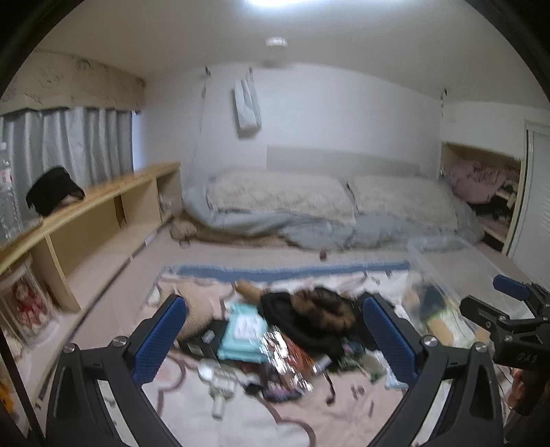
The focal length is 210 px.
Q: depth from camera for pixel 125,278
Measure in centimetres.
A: 59.3
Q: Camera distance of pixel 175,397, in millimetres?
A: 284
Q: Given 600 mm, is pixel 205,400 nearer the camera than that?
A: yes
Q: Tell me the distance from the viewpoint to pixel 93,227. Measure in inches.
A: 27.4
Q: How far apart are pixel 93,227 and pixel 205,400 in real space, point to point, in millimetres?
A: 865
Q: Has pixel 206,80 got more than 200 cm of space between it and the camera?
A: no
